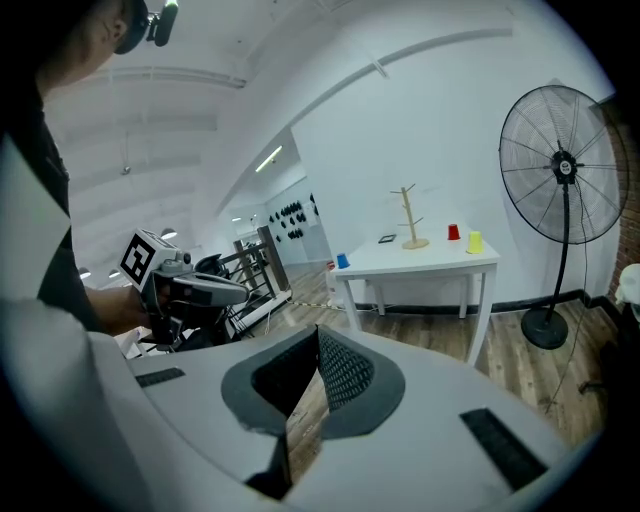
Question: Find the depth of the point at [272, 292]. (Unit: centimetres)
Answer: 240 centimetres, roughly.

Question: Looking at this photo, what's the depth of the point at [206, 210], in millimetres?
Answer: Close to 3571 millimetres.

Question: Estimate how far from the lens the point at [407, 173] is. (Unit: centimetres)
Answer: About 93 centimetres.

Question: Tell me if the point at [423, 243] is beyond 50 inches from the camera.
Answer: No

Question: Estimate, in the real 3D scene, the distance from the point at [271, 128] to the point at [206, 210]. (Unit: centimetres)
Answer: approx 338 centimetres

